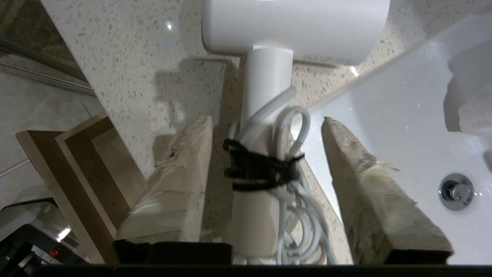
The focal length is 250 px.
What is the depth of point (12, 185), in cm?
93.1
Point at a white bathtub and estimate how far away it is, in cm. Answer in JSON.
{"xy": [388, 108], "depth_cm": 39.6}
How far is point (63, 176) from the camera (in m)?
0.598
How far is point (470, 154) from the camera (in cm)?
41.2
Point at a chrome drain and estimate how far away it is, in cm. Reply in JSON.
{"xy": [456, 191], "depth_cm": 41.5}
